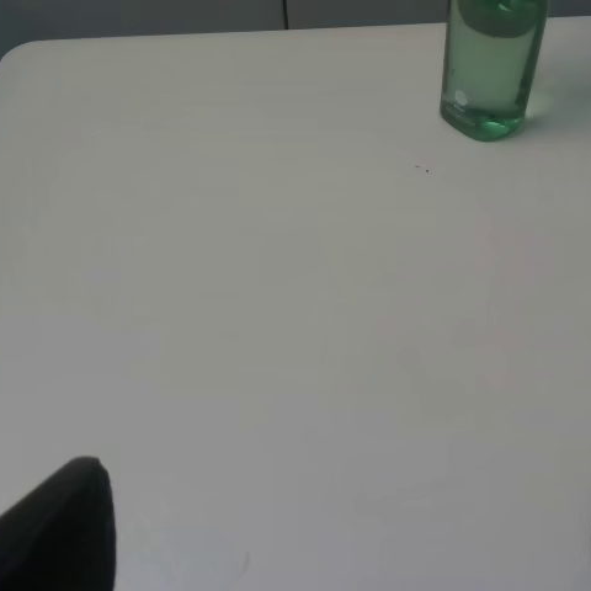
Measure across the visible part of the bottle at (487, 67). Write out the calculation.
Physical size ≈ 6.3 cm
Edges: (445, 64), (533, 72)
Size in pixels = √((533 − 445)² + (72 − 64)²) = 88 px
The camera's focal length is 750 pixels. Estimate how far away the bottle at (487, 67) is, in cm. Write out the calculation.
Depth = focal length × physical size / size in pixels = 750 × 6.3 / 88 = 53.7 cm
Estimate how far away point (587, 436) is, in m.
0.413
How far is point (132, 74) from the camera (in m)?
0.639
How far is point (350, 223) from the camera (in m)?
0.522
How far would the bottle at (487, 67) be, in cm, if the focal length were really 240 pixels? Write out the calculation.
Depth = focal length × physical size / size in pixels = 240 × 6.3 / 88 = 17.2 cm
